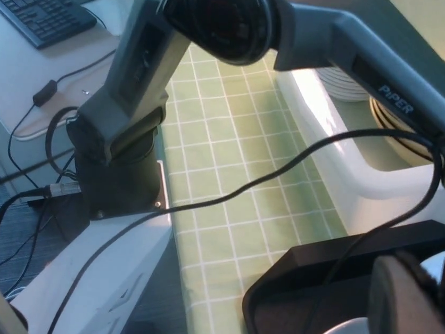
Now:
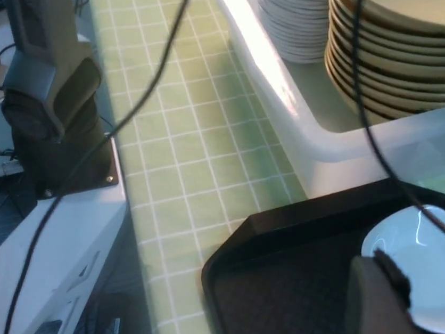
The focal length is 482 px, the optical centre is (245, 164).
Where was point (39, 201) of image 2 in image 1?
[92, 221]
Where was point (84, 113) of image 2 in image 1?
[140, 143]
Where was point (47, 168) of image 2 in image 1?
[102, 190]
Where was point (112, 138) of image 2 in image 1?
[161, 166]
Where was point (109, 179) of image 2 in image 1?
[157, 204]
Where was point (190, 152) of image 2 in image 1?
[235, 183]
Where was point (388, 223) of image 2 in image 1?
[429, 265]
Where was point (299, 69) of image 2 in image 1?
[343, 109]
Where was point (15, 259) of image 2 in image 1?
[64, 275]
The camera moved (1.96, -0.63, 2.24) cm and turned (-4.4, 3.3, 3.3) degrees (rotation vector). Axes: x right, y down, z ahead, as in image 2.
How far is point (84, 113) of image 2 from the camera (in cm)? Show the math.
Same point in image 1: (140, 143)
Lens distortion: small
Without the rotation = (140, 143) rotated by (4.4, -3.3, -3.3) degrees = (108, 112)
Parallax in x = 108 − 84 = 24 px
Pixels from centre = 108 − 245 = -137 px
Depth = (focal length × move right − pixels from centre × move ahead) / parallax = (482 × 1.96 − (-137) × 2.24) / 24 = (944.72 − (-306.88)) / 24 = 1251.6 / 24 = 52.1 cm
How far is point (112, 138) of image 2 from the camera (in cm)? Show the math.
Same point in image 1: (161, 166)
Lens distortion: small
Without the rotation = (161, 166) rotated by (4.4, -3.3, -3.3) degrees = (131, 134)
Parallax in x = 131 − 112 = 19 px
Pixels from centre = 131 − 245 = -114 px
Depth = (focal length × move right − pixels from centre × move ahead) / parallax = (482 × 1.96 − (-114) × 2.24) / 19 = (944.72 − (-255.36)) / 19 = 1200.08 / 19 = 63.2 cm
